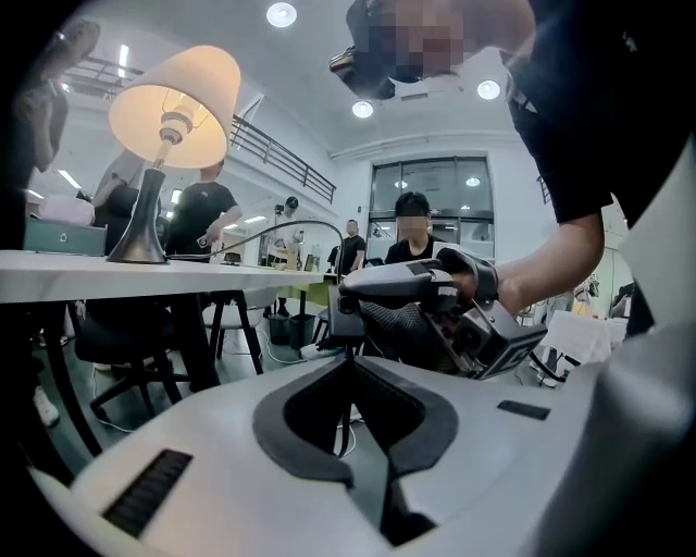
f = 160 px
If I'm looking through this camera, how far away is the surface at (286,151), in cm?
I'd estimate 329 cm.

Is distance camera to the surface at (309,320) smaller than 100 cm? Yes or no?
no

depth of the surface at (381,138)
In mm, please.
Maybe 4021 mm.

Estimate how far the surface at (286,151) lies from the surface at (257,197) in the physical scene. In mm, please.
My estimate is 1333 mm.

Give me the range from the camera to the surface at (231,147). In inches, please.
It's roughly 80 in from the lens.

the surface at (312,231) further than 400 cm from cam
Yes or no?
yes

